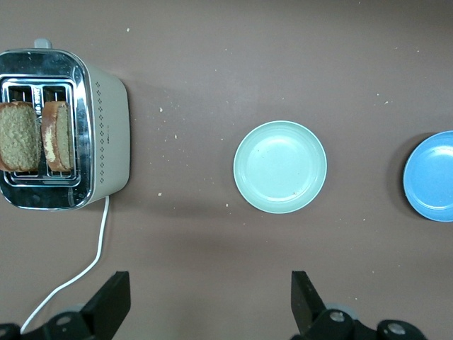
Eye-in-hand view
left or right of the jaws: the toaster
left

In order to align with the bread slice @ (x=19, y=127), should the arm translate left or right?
left

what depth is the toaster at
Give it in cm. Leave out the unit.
40.6

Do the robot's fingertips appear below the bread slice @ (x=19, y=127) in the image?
yes

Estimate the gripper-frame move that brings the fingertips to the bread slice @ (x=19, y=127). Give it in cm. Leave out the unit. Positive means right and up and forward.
[-30.5, 10.8, 25.5]

